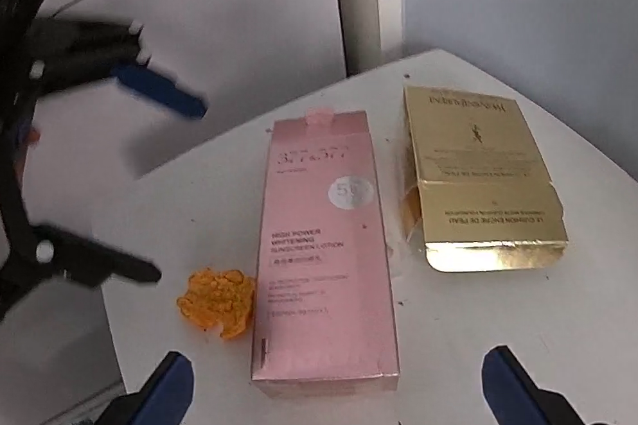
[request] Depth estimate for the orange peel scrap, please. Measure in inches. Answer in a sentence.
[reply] Its depth is about 7.5 in.
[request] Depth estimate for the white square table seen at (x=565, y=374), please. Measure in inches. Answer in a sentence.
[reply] Its depth is about 6.2 in.
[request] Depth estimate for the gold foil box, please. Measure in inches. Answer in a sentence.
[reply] Its depth is about 7.3 in.
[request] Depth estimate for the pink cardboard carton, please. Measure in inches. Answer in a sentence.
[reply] Its depth is about 6.7 in.
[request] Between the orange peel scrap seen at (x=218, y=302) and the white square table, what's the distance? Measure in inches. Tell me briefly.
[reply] About 6.8 in apart.
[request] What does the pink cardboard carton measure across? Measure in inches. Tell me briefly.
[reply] Around 2.2 in, I'd say.
